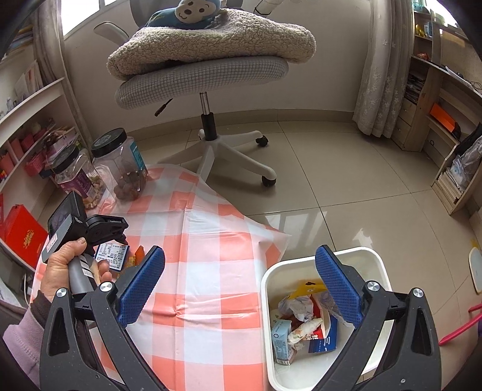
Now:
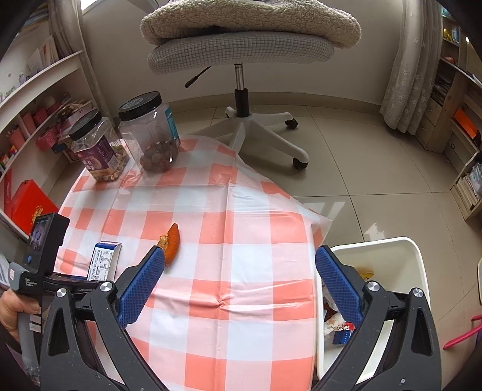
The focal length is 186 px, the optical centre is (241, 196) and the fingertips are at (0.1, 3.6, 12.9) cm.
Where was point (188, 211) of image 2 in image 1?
[152, 235]
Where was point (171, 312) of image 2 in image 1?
[139, 320]
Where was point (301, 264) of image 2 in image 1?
[247, 279]
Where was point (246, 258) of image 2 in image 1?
[198, 274]
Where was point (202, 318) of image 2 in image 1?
[163, 325]
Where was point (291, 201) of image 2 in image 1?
[243, 221]
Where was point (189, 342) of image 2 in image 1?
[153, 346]
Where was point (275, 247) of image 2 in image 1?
[223, 265]
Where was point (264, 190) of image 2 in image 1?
[219, 213]
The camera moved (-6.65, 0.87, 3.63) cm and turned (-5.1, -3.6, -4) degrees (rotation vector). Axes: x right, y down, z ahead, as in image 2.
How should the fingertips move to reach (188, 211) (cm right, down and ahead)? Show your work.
Same point in image 1: (152, 235)
Lens distortion: too large to triangulate
Depth ≈ 31.1 cm
Right of the camera ≈ -9.1 cm
Down from the camera ≈ 2.6 cm
From the fingertips = (right, down, depth) - fingertips = (-9.1, 2.6, 31.1) - (0.1, 3.6, 12.9) = (-9.2, -1.0, 18.2) cm
Between the fingers? no
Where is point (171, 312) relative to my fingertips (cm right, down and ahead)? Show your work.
Same point in image 1: (139, 320)
Lens distortion: too large to triangulate
Depth ≈ 20.8 cm
Right of the camera ≈ -9.6 cm
Down from the camera ≈ 16.1 cm
From the fingertips = (right, down, depth) - fingertips = (-9.6, 16.1, 20.8) - (0.1, 3.6, 12.9) = (-9.7, 12.5, 7.9) cm
Between the fingers? no
